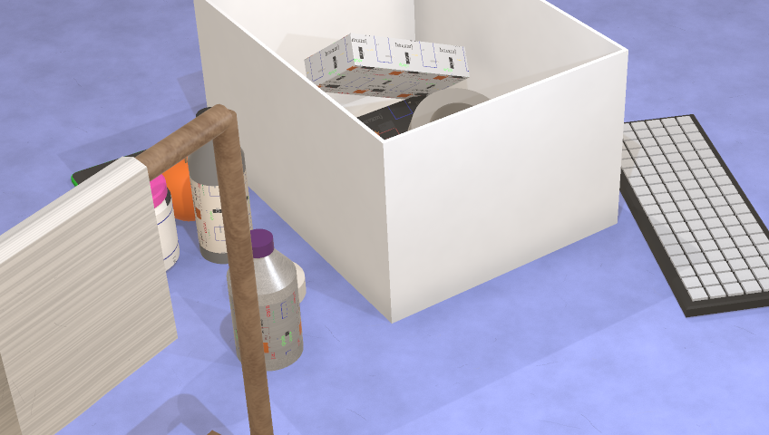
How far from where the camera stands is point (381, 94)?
1.728 metres

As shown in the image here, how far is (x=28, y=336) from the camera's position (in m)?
0.983

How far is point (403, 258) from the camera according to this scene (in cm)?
146.3

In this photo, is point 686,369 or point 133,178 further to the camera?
point 686,369

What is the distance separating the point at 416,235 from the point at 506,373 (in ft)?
0.537

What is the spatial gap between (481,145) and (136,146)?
1.750ft

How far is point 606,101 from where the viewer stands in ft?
4.981

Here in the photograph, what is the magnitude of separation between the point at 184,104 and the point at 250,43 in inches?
13.26

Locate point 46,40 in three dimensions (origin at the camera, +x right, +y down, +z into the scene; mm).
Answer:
(-470, -247, 2032)

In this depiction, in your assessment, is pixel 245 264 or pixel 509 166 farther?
pixel 509 166

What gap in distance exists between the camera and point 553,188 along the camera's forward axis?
1.539 meters

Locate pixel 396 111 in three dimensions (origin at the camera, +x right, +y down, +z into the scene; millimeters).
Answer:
(15, -127, 1739)

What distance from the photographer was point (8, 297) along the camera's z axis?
956mm

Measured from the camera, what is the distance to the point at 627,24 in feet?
6.563

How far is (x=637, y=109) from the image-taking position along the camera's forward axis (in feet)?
5.976

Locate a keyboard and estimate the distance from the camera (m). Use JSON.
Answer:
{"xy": [695, 217], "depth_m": 1.602}

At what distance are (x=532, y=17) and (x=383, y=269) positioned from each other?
0.353 m
